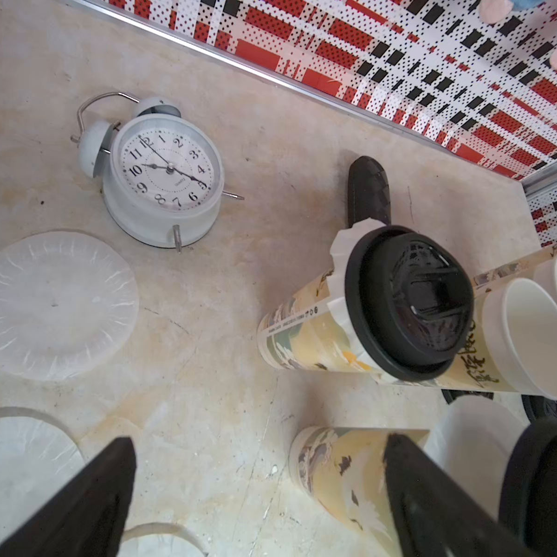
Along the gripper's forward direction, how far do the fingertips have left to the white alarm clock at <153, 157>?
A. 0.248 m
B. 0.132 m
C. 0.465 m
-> A.
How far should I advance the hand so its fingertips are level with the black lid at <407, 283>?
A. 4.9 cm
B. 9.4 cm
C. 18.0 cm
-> B.
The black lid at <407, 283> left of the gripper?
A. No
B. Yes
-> A.
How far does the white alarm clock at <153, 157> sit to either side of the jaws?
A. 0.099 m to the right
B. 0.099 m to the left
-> B.
